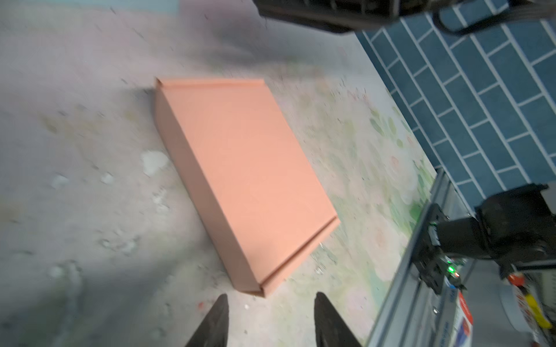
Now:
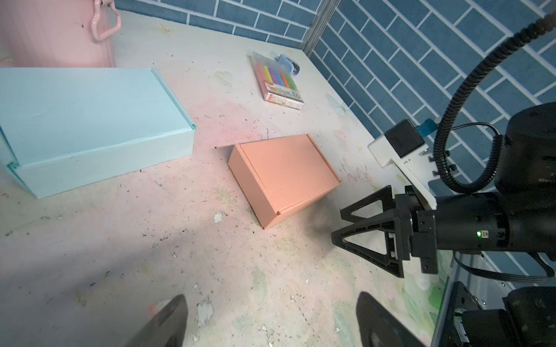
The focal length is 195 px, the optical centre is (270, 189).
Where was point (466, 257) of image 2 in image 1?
[443, 189]
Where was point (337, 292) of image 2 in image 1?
[332, 187]
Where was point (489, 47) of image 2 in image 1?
out of view
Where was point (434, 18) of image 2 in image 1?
out of view
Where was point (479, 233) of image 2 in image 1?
moved
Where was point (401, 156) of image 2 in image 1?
moved
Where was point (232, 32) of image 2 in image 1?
out of view
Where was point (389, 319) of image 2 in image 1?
on the gripper
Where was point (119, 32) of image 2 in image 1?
out of view
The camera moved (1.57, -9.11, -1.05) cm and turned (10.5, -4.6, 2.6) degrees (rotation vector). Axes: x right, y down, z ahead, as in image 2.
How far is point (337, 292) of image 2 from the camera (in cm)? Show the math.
Same point in image 1: (332, 187)
Lens distortion: small, but non-square pixels can throw off triangulation
Depth ≈ 26.9 cm
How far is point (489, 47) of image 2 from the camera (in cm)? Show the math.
Same point in image 1: out of view, so can't triangulate
Depth ≈ 43.3 cm
